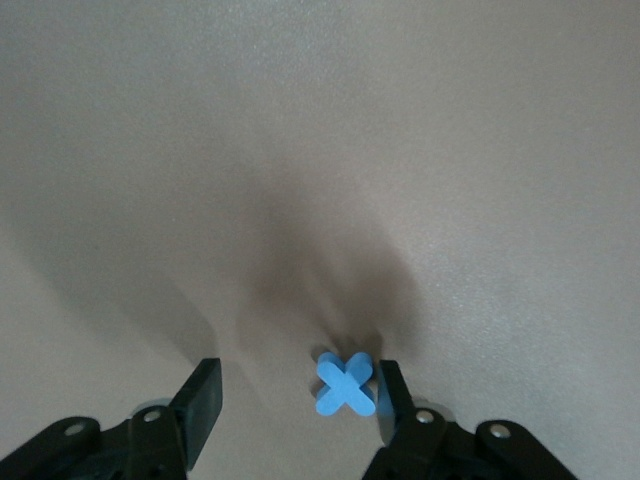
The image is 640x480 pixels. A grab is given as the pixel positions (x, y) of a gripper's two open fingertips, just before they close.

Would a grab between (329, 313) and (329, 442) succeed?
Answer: Yes

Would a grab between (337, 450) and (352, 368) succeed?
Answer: No

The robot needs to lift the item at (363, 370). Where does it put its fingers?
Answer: [[343, 298], [350, 455]]

